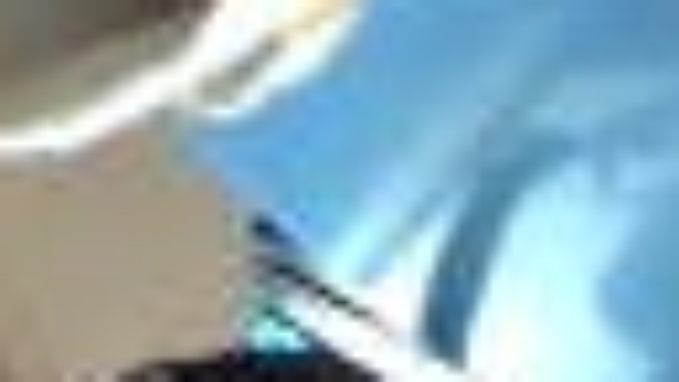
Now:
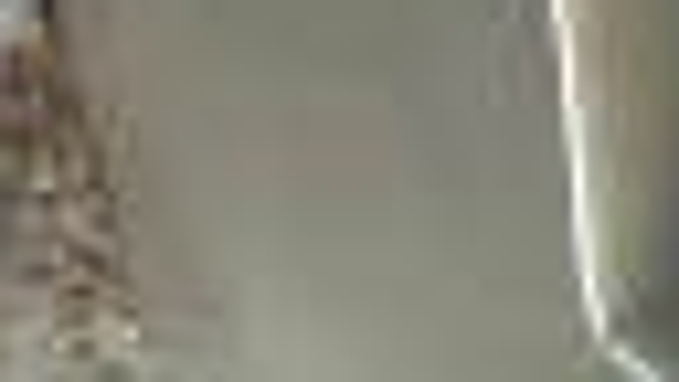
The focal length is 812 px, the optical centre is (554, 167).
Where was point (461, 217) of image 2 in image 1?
hidden
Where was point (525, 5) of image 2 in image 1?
hidden
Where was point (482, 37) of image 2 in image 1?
hidden
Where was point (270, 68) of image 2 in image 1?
[117, 235]
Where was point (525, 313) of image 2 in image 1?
out of view
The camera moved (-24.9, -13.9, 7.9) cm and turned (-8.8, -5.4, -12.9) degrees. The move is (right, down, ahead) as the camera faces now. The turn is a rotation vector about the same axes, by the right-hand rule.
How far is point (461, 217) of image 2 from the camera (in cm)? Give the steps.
In image 1: hidden, so can't triangulate
Depth ≈ 191.8 cm
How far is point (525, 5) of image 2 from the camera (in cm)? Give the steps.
In image 1: hidden, so can't triangulate
Depth ≈ 155.7 cm
